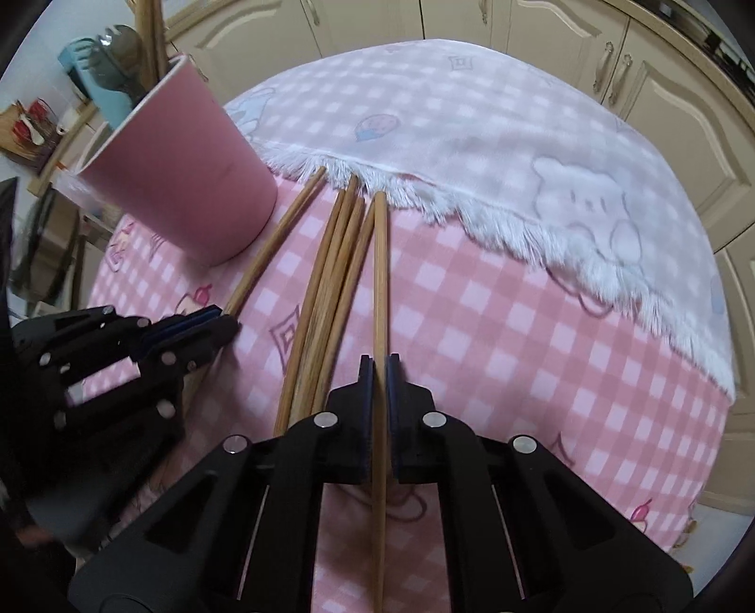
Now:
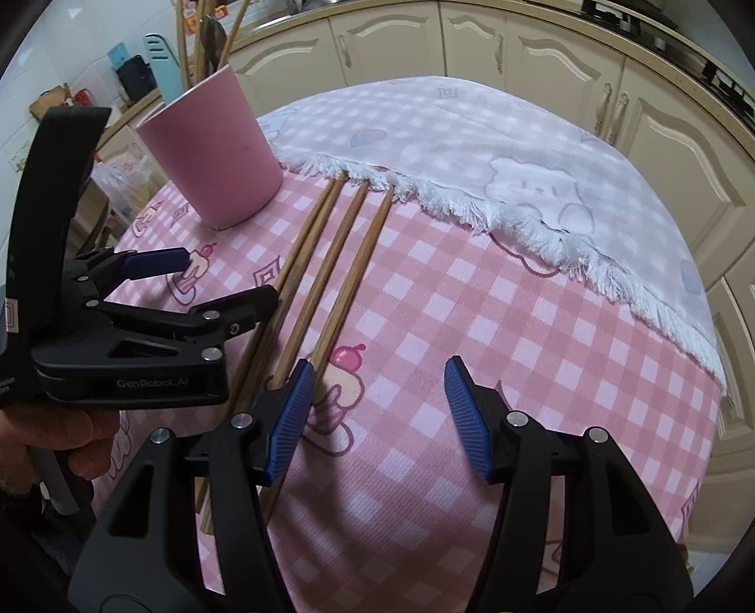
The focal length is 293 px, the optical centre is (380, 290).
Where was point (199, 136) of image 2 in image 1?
[162, 170]
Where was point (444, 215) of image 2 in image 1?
[497, 247]
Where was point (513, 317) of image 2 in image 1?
[572, 367]
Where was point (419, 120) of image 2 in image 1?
[437, 101]
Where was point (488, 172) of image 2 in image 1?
[532, 179]
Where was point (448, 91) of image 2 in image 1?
[461, 60]
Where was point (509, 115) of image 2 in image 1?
[538, 95]
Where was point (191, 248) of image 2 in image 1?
[182, 290]
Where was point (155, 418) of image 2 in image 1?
hidden
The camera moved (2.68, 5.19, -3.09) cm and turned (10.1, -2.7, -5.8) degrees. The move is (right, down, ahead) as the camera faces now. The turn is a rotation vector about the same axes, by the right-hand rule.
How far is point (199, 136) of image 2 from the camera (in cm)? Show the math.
Same point in image 1: (162, 170)
Lens distortion: too large to triangulate
Depth ~ 13.8 cm
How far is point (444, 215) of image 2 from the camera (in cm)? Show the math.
Same point in image 1: (497, 247)
Lens distortion: too large to triangulate
Depth ~ 16.6 cm
